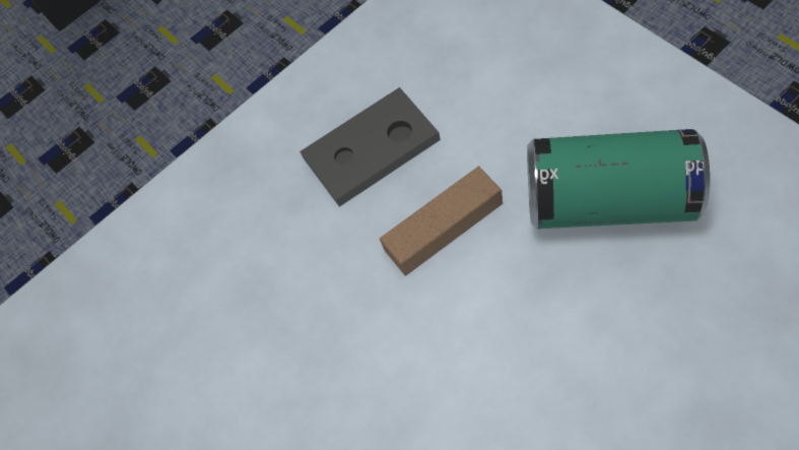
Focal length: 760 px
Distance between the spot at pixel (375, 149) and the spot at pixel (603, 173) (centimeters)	19.0
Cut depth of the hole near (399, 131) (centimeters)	0.9
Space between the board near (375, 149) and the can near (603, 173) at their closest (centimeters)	7.9
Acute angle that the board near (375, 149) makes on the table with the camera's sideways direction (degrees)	34
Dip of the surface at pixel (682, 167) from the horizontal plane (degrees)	19
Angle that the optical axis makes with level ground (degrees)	62
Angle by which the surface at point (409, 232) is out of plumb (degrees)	90
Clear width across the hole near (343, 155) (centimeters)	1.6
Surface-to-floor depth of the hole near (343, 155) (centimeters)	0.5
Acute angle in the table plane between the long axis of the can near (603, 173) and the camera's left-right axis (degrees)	1
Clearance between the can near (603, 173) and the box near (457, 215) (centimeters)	2.0
